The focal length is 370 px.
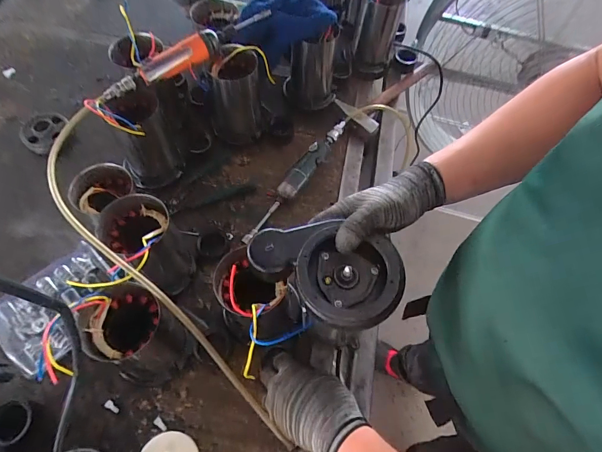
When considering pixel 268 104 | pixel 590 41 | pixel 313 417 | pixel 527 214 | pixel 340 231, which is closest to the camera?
pixel 527 214

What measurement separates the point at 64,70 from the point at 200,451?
2.881ft

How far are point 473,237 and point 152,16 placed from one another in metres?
1.185

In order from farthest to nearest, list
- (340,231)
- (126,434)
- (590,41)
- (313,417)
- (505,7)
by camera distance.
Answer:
1. (590,41)
2. (505,7)
3. (126,434)
4. (313,417)
5. (340,231)

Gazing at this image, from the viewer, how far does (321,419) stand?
43.5 centimetres

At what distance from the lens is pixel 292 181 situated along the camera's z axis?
0.691 metres

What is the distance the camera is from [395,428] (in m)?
1.136

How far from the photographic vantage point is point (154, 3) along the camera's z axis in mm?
1089

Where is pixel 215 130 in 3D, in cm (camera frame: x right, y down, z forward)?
(-17.3, -19.3, 74.3)

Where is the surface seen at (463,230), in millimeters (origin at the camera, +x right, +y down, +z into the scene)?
(574, 15, 1294)

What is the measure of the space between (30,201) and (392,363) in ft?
3.733

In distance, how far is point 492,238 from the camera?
0.362 m

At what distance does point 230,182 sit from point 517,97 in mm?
500

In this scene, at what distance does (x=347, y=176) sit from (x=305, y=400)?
0.436 metres

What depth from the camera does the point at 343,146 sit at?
76.1cm

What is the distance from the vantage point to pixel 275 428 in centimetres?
47.8

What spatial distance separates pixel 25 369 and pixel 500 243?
632 mm

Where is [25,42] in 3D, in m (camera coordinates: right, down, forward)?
(-0.660, -0.438, 0.875)

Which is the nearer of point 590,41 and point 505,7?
point 505,7

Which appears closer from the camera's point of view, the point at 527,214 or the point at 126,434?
the point at 527,214

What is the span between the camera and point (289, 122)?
77.9 cm

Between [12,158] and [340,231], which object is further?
[12,158]

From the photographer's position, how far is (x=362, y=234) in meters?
0.392
